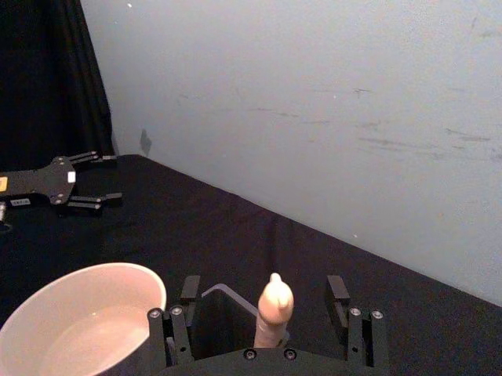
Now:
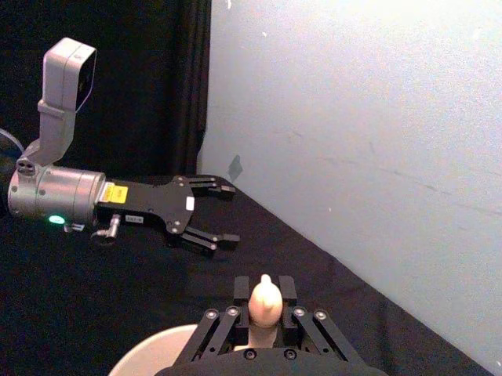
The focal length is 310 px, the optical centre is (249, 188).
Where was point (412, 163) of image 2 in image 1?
[268, 97]
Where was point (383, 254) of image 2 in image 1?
[269, 181]
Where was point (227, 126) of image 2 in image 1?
[127, 104]
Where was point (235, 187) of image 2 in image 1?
[149, 160]
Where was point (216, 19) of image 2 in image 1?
out of view
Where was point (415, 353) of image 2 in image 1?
[294, 247]
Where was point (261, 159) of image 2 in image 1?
[162, 127]
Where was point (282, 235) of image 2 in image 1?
[191, 189]
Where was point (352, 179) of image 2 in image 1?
[233, 124]
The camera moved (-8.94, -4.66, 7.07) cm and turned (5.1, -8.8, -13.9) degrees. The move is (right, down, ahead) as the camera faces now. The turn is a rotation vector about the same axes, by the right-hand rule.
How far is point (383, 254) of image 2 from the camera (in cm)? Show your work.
Same point in image 1: (269, 181)
Lens distortion: small
Corrected for the turn = (269, 181) rotated by (-5.1, 8.8, 13.9) degrees = (315, 220)
Shift in x = 315 - 383 = -68 px
Pixels from centre = 315 - 249 = 66 px
Depth = (focal length * move right - pixels from centre * move ahead) / shift = (310 * (-8.94) - 66 * 7.07) / (-68) = (-2771.4 - 466.62) / (-68) = -3238.02 / (-68) = 47.6 cm
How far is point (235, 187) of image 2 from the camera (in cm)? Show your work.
Same point in image 1: (149, 160)
Lens distortion: small
Corrected for the turn = (149, 160) rotated by (-5.1, 8.8, 13.9) degrees = (205, 171)
Shift in x = 205 - 235 = -30 px
Pixels from centre = 205 - 249 = -44 px
Depth = (focal length * move right - pixels from centre * move ahead) / shift = (310 * (-8.94) - (-44) * 7.07) / (-30) = (-2771.4 - (-311.08)) / (-30) = -2460.32 / (-30) = 82.0 cm
